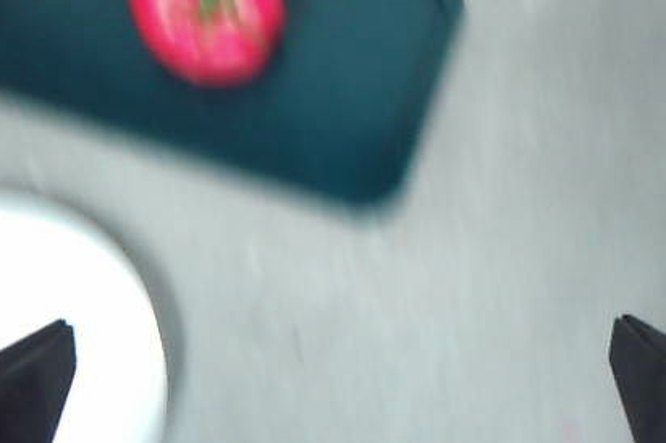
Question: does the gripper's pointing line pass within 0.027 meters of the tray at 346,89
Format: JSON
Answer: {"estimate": false}

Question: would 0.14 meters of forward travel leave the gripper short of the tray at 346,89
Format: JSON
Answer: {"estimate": true}

